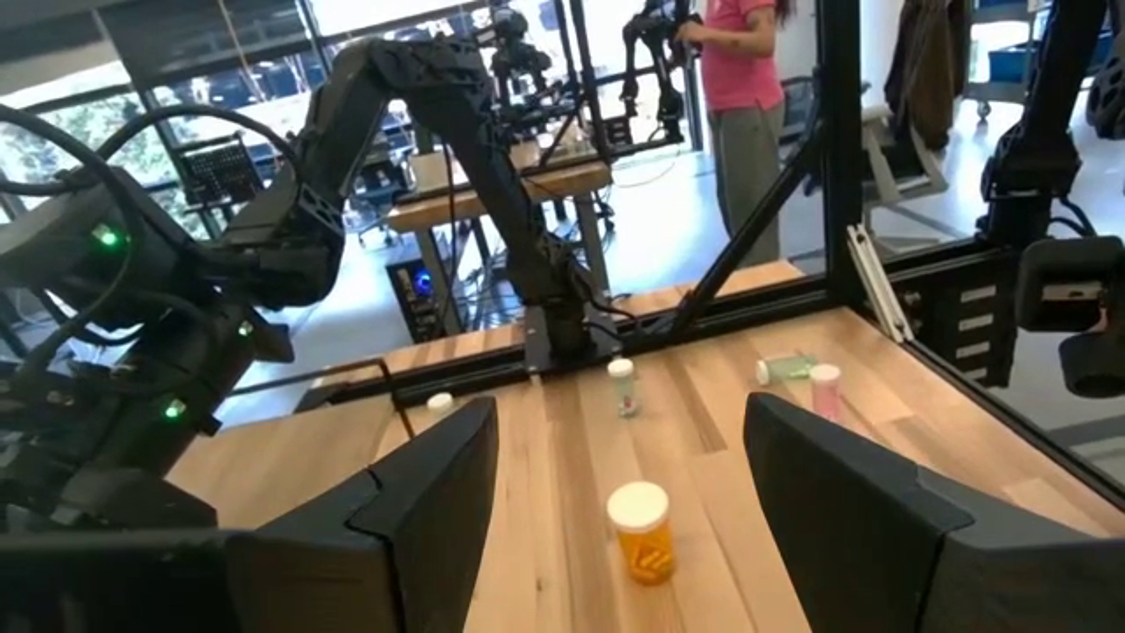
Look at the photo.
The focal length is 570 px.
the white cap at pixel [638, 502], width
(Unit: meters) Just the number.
0.045
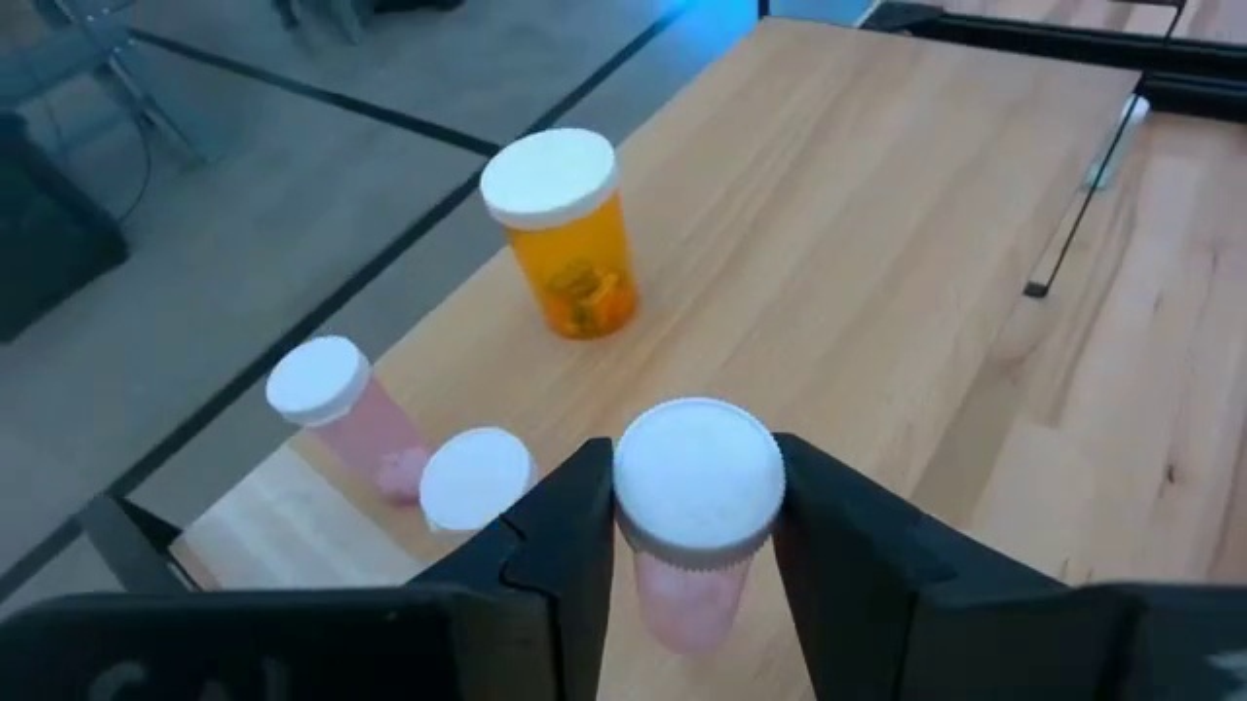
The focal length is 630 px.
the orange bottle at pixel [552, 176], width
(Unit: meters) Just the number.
0.039
